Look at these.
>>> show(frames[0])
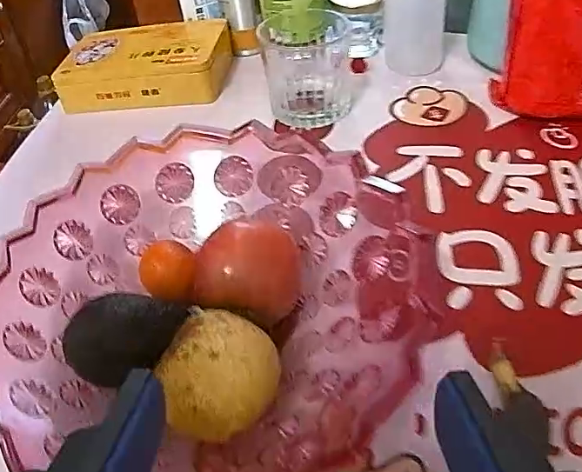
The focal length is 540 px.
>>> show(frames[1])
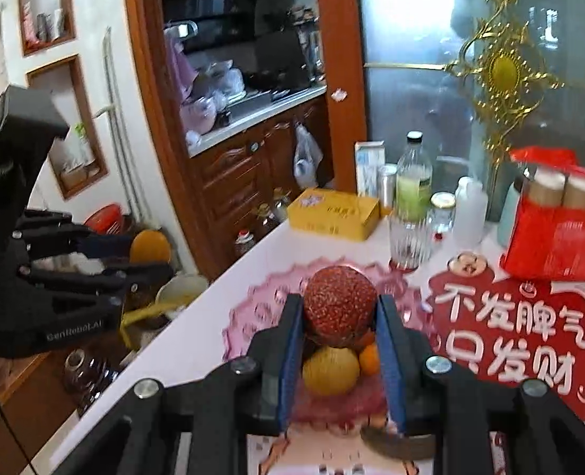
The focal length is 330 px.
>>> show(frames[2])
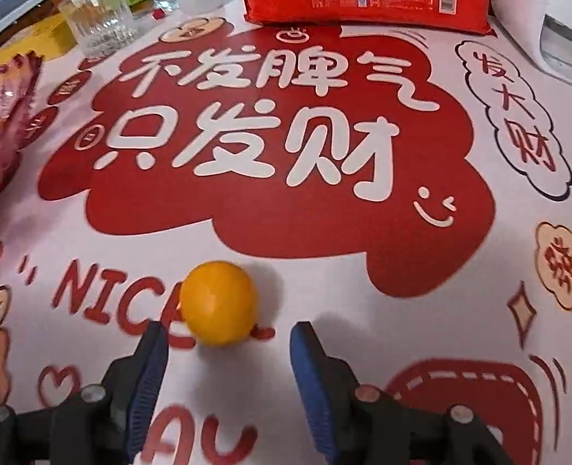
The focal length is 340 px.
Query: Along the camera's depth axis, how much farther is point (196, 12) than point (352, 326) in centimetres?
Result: 21.4 cm
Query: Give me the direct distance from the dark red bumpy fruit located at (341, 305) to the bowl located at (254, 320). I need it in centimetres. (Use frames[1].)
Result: 37.6 cm
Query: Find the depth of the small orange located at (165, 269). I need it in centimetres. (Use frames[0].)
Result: 32.9 cm
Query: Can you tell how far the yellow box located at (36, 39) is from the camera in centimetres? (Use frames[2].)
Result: 32.4 cm
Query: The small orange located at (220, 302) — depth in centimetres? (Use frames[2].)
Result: 12.1 cm
